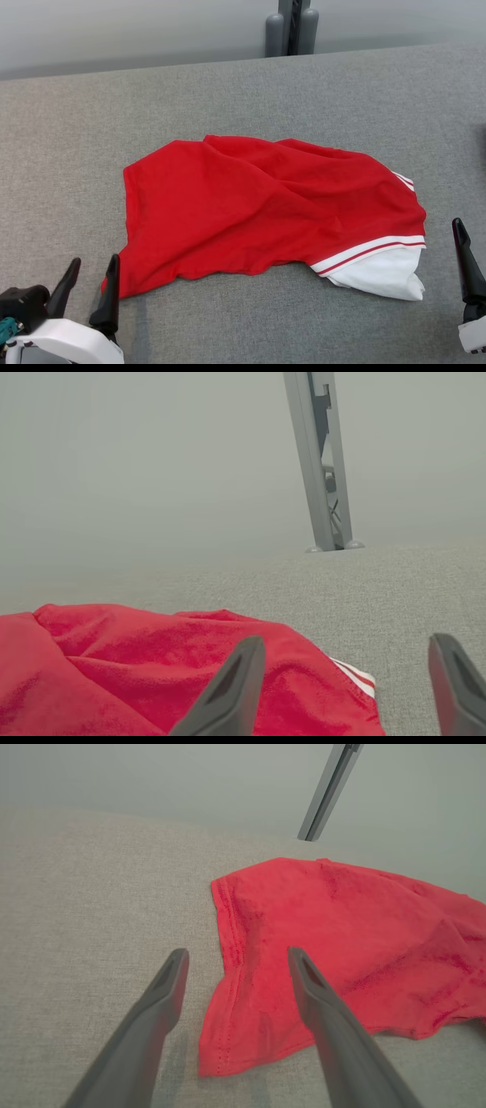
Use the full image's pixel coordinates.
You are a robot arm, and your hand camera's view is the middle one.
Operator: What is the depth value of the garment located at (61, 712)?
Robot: 24.5 centimetres
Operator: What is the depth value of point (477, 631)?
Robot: 26.4 centimetres
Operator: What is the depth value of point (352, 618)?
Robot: 31.7 centimetres
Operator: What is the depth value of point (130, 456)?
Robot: 76.9 centimetres
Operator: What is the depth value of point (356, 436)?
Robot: 66.9 centimetres
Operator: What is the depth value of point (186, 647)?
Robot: 25.6 centimetres
